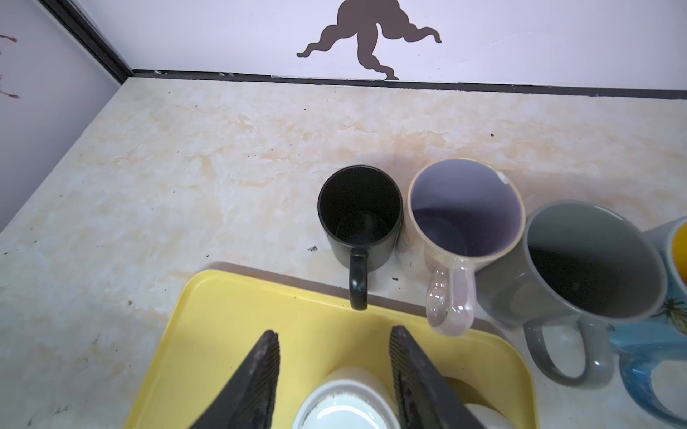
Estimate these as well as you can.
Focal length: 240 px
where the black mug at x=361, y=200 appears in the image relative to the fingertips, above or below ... Above.
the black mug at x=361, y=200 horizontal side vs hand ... Right.
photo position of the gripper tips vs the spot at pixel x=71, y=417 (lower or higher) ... Higher.
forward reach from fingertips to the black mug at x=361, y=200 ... 8 in.
